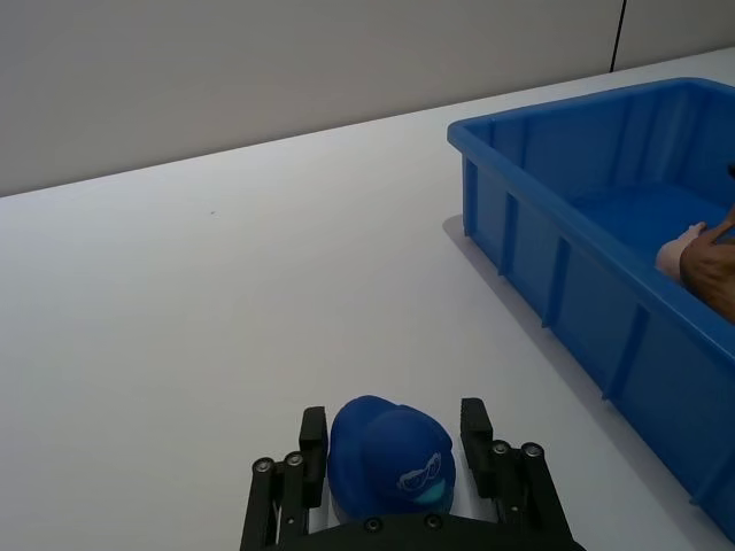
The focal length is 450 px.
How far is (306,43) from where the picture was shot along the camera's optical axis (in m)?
0.424

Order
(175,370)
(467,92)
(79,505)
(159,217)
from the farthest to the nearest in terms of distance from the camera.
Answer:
(467,92) → (159,217) → (175,370) → (79,505)

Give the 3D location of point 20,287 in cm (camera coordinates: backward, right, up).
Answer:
(-26.7, -20.8, -1.1)

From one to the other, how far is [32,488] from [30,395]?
50 mm

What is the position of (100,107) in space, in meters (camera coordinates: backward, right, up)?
(-0.394, -0.236, 0.142)

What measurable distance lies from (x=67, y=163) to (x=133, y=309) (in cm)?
24.3

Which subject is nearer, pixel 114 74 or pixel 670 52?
pixel 114 74

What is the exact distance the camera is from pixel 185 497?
17.3 cm

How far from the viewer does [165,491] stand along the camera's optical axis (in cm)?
17.5

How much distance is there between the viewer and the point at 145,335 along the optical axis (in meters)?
0.236

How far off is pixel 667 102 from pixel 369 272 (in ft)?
0.698

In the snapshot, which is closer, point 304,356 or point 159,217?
point 304,356

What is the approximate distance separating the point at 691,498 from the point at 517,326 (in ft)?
0.318

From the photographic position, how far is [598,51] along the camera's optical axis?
0.529 metres

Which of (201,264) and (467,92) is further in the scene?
(467,92)

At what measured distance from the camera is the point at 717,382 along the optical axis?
4.99 inches

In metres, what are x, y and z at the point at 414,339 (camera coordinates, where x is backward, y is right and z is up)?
(-0.230, 0.023, -0.036)

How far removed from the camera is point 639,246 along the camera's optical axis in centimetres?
25.9

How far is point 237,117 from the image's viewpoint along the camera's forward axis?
17.25 inches

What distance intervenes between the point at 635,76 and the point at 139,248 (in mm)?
568

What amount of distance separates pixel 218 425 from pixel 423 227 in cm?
17.7

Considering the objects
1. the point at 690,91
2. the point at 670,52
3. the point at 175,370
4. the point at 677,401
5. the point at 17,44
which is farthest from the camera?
the point at 670,52

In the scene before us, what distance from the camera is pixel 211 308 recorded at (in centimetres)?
25.1
